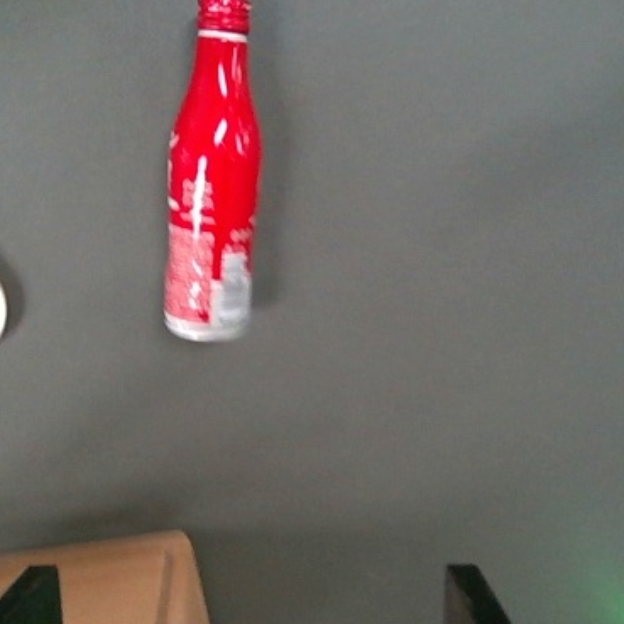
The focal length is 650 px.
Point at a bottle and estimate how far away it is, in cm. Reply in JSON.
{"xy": [213, 171], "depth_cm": 35.0}
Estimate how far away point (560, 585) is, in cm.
54.8
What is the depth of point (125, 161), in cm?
38.5
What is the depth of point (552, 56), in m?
0.385
